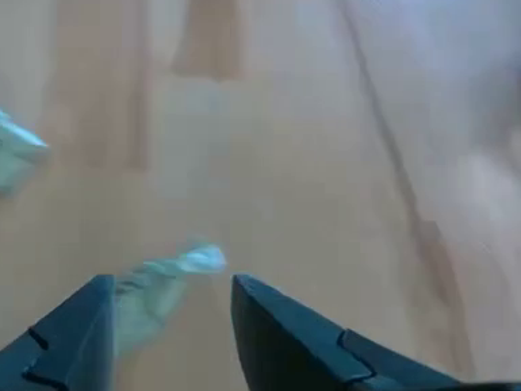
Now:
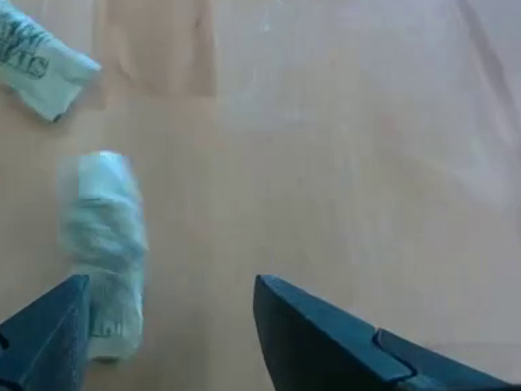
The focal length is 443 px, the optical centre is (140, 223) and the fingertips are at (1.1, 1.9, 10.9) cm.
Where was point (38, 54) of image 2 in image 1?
out of view
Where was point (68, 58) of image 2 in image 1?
[15, 136]
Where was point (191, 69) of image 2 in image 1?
[128, 139]
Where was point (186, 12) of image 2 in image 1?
[127, 88]
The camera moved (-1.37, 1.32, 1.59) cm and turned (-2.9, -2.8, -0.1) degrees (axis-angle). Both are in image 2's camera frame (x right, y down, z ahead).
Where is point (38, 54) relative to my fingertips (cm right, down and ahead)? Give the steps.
In image 1: out of view, so can't triangulate
Depth: about 14.0 cm
Right of the camera = (x - centre x) * depth / focal length = (38 - 140) * 14.0 / 443 = -3.2 cm
Down from the camera = (y - centre y) * depth / focal length = (54 - 223) * 14.0 / 443 = -5.3 cm
From the fingertips = (right, down, depth) - fingertips = (-3.2, -5.3, 14.0) - (1.1, 1.9, 10.9) = (-4.3, -7.2, 3.1) cm
Between the fingers? no
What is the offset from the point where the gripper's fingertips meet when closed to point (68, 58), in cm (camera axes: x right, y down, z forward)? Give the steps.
In image 1: (15, 136)
Lens distortion: small
Corrected for the turn = (15, 136) rotated by (2.9, 2.8, 0.1) degrees = (37, 114)
Parallax in y = 114 - 58 = 56 px
Pixels from centre = 114 - 223 = -109 px
Depth = (focal length * move down - pixels from centre * move ahead) / parallax = (443 * 1.32 - (-109) * 1.59) / 56 = (584.76 - (-173.31)) / 56 = 758.07 / 56 = 13.5 cm
Right of the camera = (x - centre x) * depth / focal length = (68 - 140) * 13.5 / 443 = -2.2 cm
Down from the camera = (y - centre y) * depth / focal length = (58 - 223) * 13.5 / 443 = -5.0 cm
From the fingertips = (right, down, depth) - fingertips = (-2.2, -5.0, 13.5) - (1.1, 1.9, 10.9) = (-3.3, -6.9, 2.6) cm
Between the fingers? no
